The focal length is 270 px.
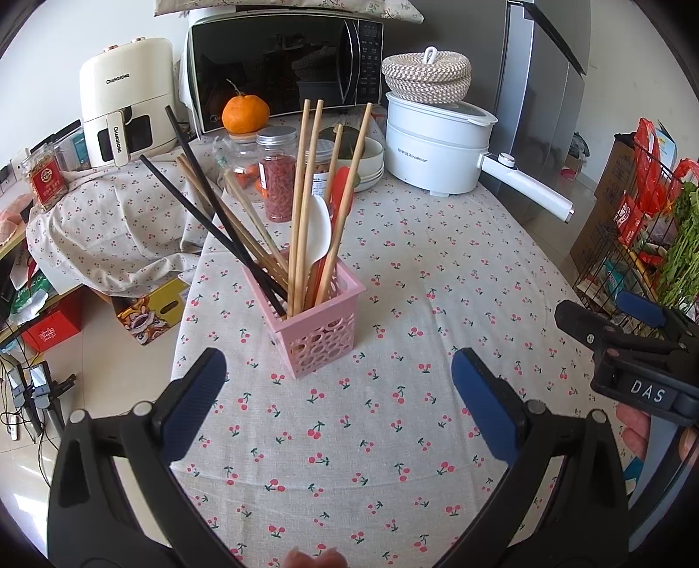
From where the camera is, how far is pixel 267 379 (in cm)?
24.9

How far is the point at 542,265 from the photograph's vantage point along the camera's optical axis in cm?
36.9

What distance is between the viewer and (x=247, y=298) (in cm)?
31.8

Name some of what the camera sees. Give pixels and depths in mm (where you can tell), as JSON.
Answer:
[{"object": "cherry-print tabletop", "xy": [393, 437], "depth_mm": 208}, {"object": "air fryer", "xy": [127, 101]}, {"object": "microwave", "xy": [284, 66], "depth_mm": 432}, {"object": "pink utensil basket", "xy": [318, 324], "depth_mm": 206}, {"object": "white spoon", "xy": [318, 236], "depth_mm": 210}]

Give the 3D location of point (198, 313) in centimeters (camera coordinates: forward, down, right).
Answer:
(29.8, 4.8, -17.2)

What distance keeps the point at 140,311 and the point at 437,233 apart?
0.673 metres

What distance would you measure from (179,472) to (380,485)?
18.4 centimetres

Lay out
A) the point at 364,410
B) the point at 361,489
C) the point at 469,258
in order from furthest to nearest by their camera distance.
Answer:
the point at 469,258, the point at 364,410, the point at 361,489

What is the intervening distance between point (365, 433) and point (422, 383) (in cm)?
7.7

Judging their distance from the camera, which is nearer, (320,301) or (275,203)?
(320,301)

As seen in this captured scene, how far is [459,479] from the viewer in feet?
0.563

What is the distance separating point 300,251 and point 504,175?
0.428 metres

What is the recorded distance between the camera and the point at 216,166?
528mm

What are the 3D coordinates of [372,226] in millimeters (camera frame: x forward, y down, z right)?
(423, -76, 55)

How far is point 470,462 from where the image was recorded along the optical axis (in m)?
0.182

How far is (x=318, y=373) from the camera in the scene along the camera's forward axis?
0.255 m

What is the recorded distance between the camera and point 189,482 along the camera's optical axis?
16.1cm

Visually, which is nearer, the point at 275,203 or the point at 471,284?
the point at 471,284
